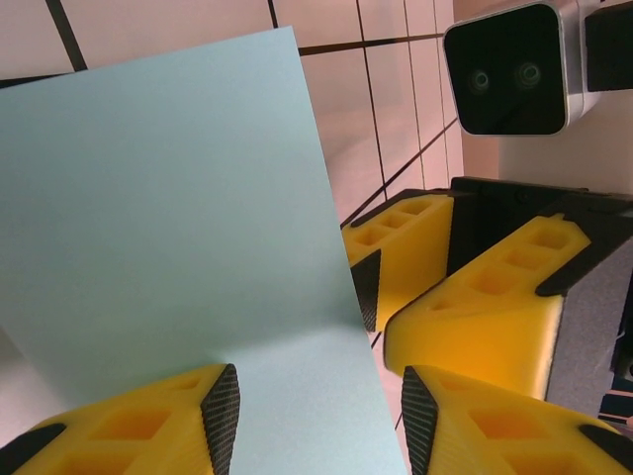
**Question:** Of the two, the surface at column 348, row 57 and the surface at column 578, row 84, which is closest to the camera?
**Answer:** Should be the surface at column 578, row 84.

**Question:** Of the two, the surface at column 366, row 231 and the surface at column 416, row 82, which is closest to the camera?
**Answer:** Should be the surface at column 366, row 231.

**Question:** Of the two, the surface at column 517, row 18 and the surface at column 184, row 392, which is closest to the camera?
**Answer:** Should be the surface at column 184, row 392.

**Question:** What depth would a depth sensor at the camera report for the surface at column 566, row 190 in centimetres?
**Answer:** Depth: 13.1 centimeters.

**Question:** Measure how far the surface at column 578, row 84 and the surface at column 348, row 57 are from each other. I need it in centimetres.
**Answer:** Looks like 15.3 centimeters.

